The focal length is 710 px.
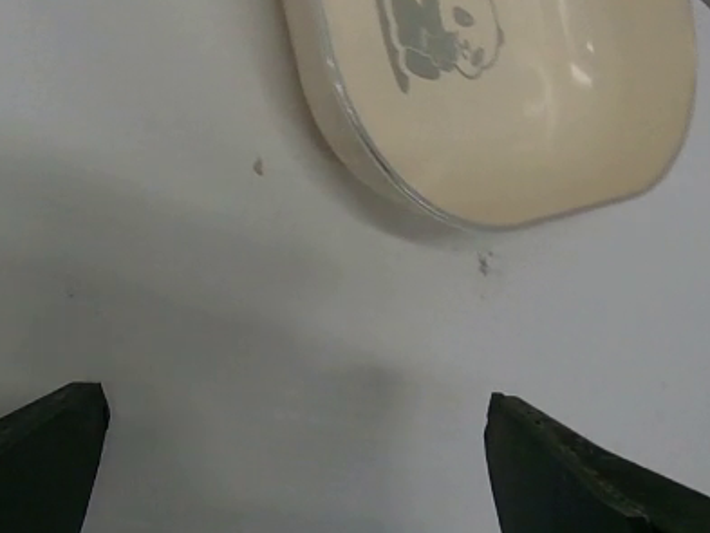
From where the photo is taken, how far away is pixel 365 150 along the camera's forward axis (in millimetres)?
165

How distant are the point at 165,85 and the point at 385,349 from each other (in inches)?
3.52

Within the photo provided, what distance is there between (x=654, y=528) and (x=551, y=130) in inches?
7.03

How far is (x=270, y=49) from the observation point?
0.19 meters

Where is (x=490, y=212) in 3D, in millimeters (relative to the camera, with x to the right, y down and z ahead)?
(36, -14, 193)

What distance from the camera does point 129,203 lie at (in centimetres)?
16.0

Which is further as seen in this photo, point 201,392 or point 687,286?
point 687,286

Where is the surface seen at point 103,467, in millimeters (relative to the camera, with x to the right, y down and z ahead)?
(-55, 44, 150)

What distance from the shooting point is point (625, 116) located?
23.5 centimetres

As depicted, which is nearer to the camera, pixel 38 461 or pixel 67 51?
pixel 38 461

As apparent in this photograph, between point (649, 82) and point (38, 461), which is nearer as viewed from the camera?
point (38, 461)

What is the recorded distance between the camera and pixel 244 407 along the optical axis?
0.561 ft

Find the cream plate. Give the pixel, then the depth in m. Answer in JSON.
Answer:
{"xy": [490, 53], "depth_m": 0.229}

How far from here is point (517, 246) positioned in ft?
0.77

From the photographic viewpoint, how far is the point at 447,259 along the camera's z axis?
0.21 metres

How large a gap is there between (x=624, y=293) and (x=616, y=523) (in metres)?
0.20

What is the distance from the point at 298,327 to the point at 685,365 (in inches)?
7.05

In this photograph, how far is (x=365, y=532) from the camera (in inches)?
7.40
